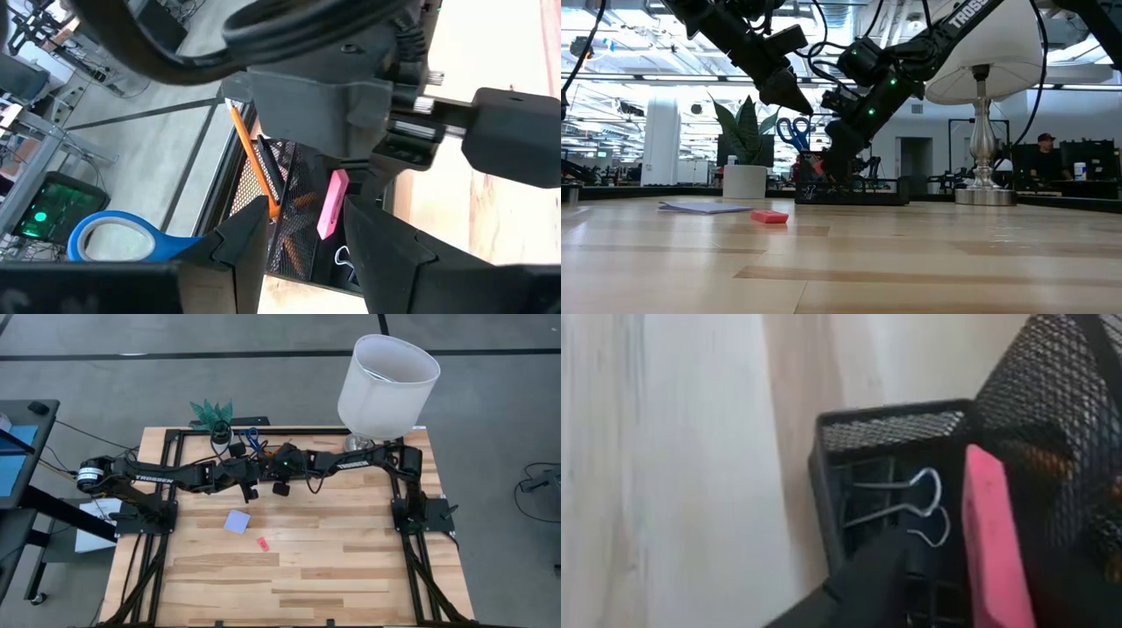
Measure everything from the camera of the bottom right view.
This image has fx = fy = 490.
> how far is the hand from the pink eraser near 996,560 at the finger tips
0.8 inches
